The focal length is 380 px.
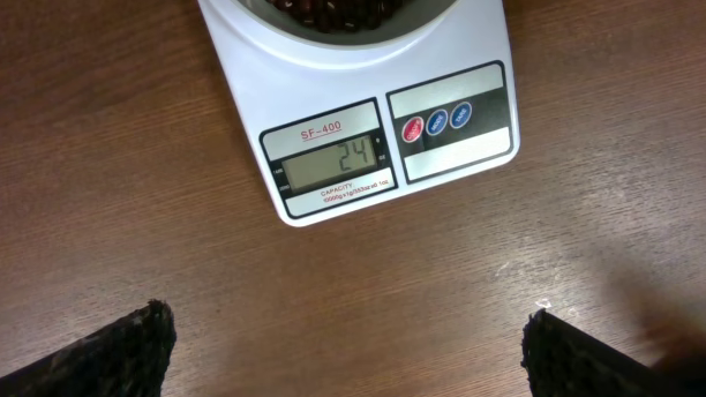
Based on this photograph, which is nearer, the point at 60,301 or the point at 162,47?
the point at 162,47

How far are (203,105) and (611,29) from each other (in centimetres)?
25.5

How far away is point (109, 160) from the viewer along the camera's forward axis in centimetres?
22.5

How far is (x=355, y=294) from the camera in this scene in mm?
260

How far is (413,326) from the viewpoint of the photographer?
10.62 inches

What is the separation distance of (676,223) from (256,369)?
1.055ft

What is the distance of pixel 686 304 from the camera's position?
0.937 ft

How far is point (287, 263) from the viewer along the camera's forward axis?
250mm

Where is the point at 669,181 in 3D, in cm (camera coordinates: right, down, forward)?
(22.2, -1.2, 25.8)

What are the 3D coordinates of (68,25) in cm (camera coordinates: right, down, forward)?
(-15.7, -9.5, 20.6)

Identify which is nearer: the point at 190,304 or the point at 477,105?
the point at 477,105

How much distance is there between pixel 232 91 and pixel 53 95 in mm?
108

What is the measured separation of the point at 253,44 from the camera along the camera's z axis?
19.2cm

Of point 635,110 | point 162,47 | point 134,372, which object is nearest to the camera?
point 134,372

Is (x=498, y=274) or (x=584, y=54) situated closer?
(x=584, y=54)

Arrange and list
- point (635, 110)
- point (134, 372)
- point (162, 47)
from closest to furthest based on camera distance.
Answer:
1. point (134, 372)
2. point (162, 47)
3. point (635, 110)

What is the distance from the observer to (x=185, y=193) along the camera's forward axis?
0.23m

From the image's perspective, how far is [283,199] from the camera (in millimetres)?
221

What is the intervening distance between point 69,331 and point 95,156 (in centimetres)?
12.2

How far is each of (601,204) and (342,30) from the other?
0.21 metres

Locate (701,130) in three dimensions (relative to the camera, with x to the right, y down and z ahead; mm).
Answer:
(238, -46, 250)

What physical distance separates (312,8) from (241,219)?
0.13 meters

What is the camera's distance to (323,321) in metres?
0.26
